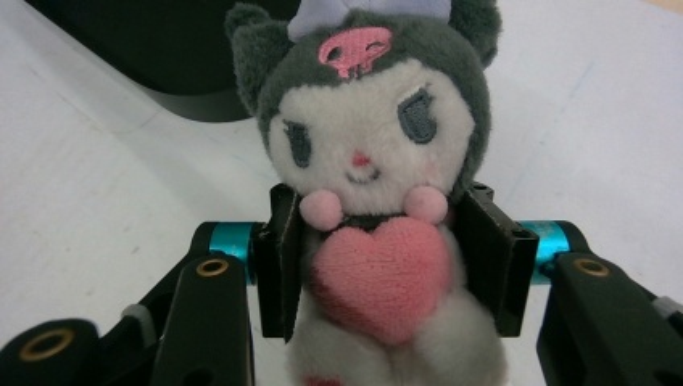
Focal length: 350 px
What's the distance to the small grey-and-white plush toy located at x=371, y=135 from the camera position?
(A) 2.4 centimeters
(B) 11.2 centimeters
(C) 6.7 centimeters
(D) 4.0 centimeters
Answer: C
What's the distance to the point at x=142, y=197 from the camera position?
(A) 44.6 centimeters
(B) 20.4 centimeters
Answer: B
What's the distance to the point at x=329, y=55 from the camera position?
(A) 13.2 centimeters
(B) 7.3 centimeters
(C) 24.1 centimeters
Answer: B
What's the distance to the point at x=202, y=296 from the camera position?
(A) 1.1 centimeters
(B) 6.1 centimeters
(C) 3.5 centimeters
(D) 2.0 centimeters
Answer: B
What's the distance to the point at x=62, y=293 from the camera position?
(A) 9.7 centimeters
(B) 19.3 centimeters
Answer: B
